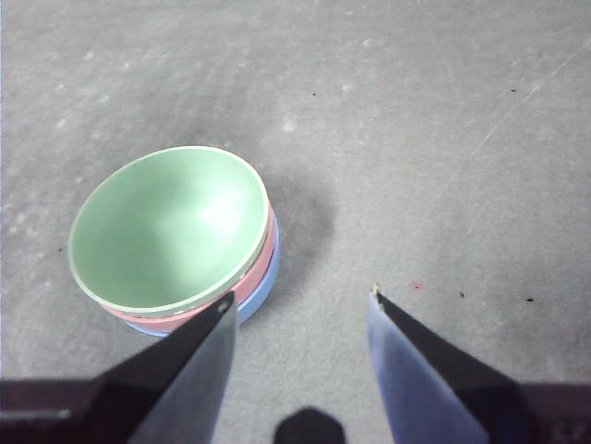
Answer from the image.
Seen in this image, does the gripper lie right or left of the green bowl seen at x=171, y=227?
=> right
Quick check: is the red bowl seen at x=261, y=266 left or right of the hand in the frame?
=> left
